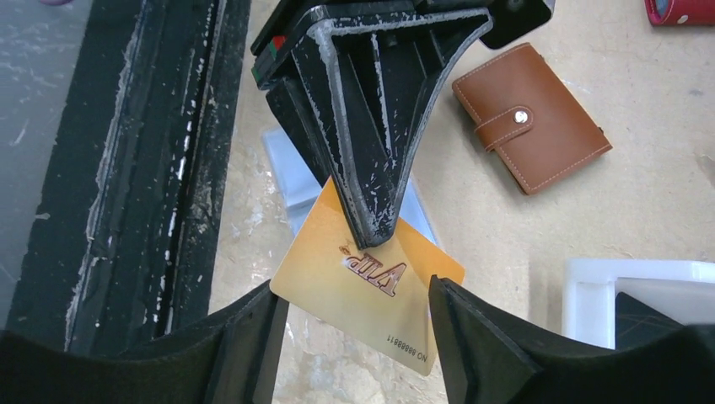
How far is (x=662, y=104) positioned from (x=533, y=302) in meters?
0.190

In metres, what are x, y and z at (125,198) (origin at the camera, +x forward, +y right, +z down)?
(0.288, -0.190, -0.007)

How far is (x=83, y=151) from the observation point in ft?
0.968

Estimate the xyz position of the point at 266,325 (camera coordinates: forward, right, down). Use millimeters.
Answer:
(113, -30, 37)

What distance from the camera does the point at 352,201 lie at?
0.139 meters

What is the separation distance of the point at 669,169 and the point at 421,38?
243mm

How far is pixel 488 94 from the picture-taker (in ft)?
0.893

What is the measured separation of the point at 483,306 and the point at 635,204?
240 millimetres

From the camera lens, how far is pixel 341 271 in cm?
14.2

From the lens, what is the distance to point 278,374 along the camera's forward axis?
0.259 metres

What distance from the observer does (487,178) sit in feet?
0.919

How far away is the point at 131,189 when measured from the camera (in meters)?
0.290

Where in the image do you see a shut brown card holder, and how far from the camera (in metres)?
(532, 125), 0.262 metres

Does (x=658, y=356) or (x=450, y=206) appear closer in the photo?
(x=658, y=356)

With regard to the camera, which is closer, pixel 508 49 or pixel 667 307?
pixel 667 307

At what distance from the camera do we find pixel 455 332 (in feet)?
0.357

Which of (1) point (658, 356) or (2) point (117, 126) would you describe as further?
(2) point (117, 126)

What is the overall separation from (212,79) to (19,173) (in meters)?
0.171
